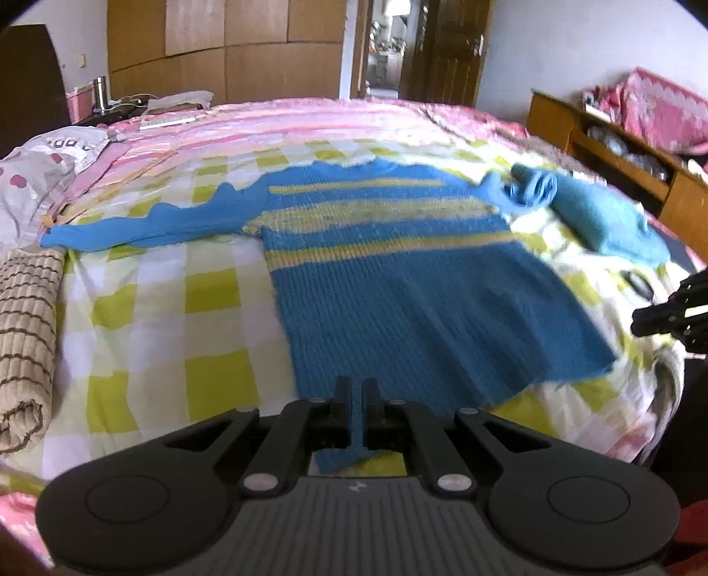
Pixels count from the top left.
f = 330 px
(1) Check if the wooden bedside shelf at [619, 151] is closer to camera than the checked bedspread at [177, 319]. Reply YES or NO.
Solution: NO
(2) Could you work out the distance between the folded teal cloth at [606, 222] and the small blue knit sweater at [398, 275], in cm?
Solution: 37.8 centimetres
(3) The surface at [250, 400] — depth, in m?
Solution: 0.223 metres
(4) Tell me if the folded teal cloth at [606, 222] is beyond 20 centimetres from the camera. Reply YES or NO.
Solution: YES
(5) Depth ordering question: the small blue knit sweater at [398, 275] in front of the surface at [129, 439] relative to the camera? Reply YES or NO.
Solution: NO
